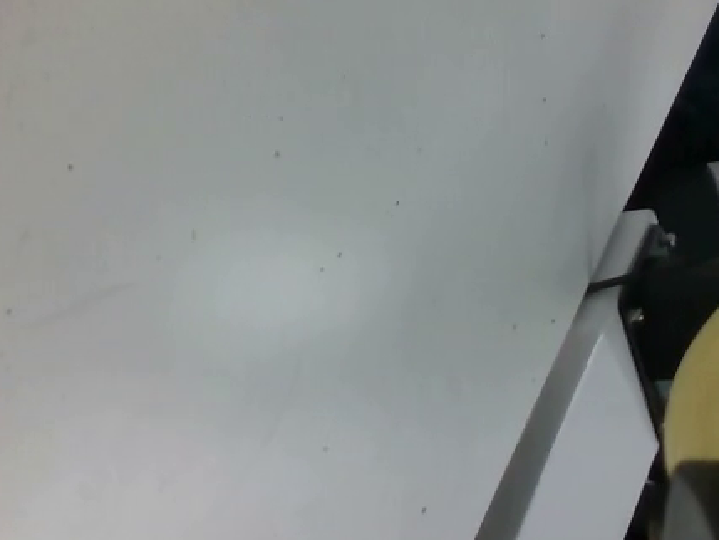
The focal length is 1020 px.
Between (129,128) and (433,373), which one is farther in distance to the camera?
(433,373)

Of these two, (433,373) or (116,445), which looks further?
(433,373)

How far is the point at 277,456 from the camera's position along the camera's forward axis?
29.5 centimetres

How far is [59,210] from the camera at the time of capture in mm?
236

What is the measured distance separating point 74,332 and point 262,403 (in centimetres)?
7.2

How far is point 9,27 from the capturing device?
23.0 cm

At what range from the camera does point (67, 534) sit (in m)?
0.229

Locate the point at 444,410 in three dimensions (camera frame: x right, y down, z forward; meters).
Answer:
(0.032, 0.053, 0.382)

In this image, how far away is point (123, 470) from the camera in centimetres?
24.5

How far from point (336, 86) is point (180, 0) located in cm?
7.3

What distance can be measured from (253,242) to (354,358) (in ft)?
0.201

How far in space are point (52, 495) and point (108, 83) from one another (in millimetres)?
100

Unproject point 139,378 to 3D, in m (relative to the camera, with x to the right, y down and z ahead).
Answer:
(-0.054, 0.027, 0.251)

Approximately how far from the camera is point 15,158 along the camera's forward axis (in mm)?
227

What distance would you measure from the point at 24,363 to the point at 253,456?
0.273 ft

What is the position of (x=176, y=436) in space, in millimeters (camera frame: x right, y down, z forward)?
(-47, 43, 261)

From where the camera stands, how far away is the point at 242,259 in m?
0.290

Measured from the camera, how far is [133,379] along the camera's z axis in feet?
0.819

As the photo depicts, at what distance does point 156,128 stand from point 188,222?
26 mm

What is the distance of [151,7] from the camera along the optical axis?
0.271 m
